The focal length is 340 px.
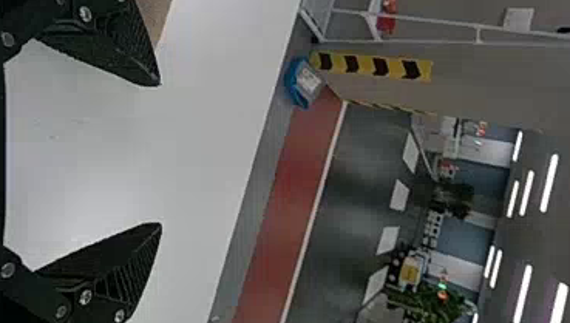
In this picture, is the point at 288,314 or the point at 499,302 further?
the point at 499,302

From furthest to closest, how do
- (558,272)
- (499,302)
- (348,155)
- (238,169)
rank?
1. (499,302)
2. (558,272)
3. (348,155)
4. (238,169)

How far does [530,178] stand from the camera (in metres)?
8.60

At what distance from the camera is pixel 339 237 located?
3882mm

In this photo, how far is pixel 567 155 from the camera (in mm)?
6368

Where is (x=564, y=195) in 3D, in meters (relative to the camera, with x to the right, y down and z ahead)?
(5.052, 0.614, 6.008)

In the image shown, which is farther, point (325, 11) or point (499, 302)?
point (499, 302)

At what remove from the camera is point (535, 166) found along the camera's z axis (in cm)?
858.0

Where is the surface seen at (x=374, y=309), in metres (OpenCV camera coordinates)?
(1.828, 3.030, 6.895)

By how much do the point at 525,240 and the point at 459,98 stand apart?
7.60 metres

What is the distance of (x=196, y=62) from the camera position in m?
0.39

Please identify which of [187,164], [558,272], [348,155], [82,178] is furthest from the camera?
[558,272]

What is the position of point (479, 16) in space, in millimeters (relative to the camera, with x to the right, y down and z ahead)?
(1111, -830, 1875)

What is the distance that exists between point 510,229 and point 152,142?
39.547ft

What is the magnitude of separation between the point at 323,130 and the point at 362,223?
2288 mm

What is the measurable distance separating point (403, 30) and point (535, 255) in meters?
6.92

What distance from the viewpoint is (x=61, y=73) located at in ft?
0.89

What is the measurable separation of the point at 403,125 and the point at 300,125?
3.82 meters

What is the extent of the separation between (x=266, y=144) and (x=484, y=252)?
1304.1 cm

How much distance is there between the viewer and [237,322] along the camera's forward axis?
226.6cm

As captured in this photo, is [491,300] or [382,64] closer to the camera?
[382,64]

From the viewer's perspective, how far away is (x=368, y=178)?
14.550 feet

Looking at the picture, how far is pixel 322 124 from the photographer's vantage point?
2.76m
